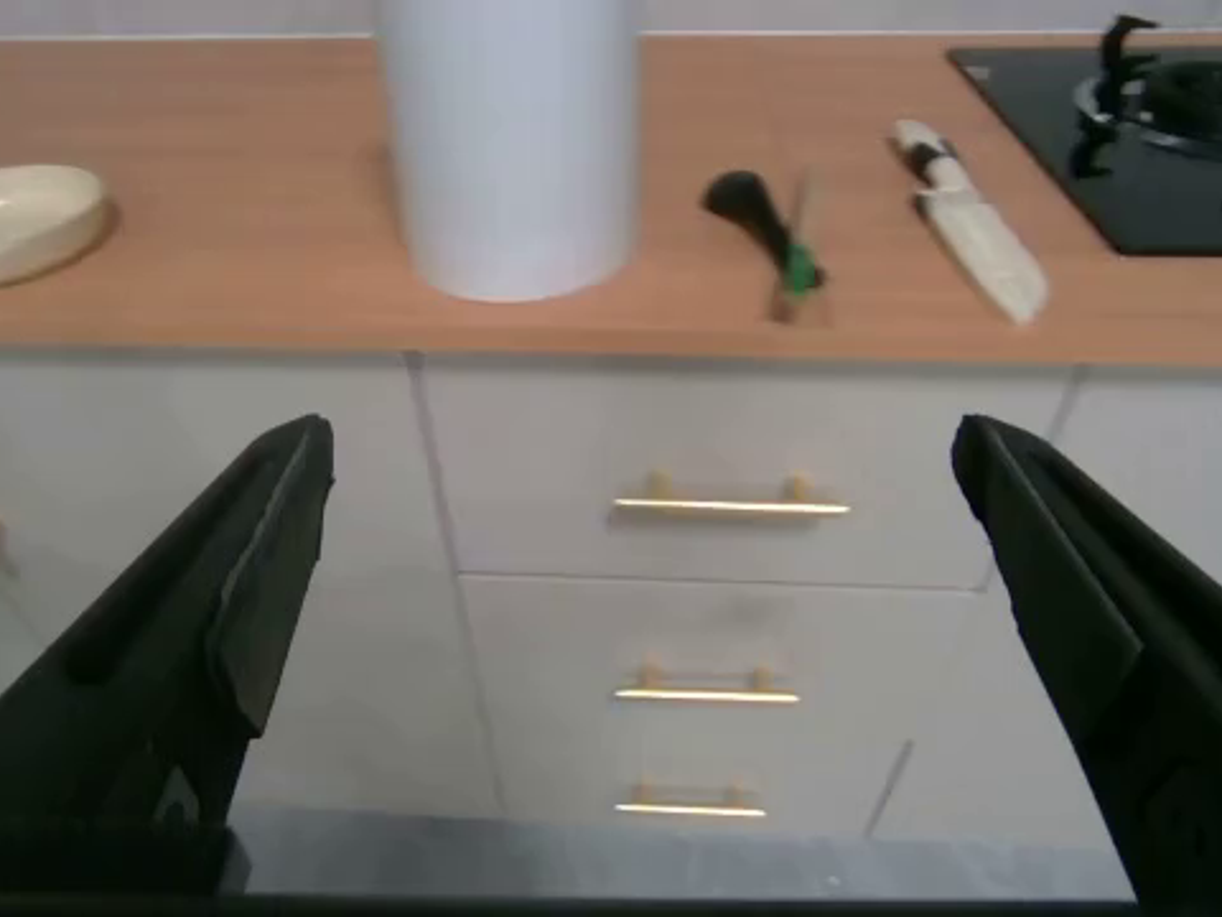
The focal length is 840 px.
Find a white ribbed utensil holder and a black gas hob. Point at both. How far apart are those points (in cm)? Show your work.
White ribbed utensil holder: at (507, 141), depth ≈ 41.3 cm
Black gas hob: at (1202, 128), depth ≈ 62.2 cm
Gap across the image ≈ 50.8 cm
Depth gap = 62.2 − 41.3 = 20.9 cm
Distance = √(gap across the image² + depth gap²) = √(50.8² + 20.9²) = 54.9 cm
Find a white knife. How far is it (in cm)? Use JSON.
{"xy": [973, 217], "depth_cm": 52.0}
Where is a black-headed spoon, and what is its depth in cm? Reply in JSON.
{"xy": [759, 222], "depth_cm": 52.4}
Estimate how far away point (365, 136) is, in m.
0.645
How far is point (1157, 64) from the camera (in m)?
0.710
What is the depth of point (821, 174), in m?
0.598
